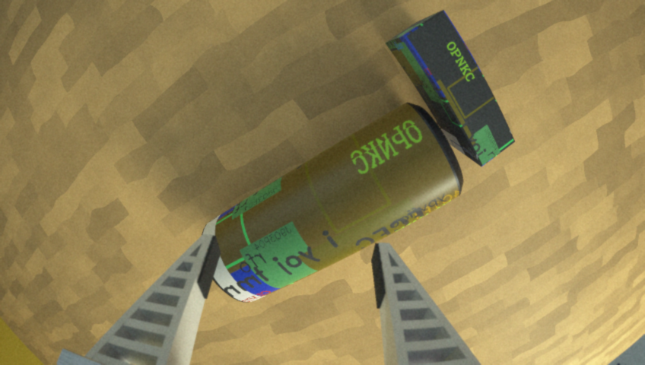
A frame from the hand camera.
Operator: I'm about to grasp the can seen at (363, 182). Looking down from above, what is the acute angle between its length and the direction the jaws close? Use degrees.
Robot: 35 degrees
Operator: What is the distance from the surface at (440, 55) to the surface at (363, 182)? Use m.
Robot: 0.063m
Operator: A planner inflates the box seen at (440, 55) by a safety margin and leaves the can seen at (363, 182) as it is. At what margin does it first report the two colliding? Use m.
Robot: 0.008m
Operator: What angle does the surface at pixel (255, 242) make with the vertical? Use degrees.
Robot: 62 degrees
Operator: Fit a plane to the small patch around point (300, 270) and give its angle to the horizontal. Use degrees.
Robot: 26 degrees
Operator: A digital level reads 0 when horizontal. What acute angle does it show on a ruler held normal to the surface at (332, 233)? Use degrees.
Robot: 89 degrees
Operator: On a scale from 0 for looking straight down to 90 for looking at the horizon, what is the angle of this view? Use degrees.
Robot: 21 degrees
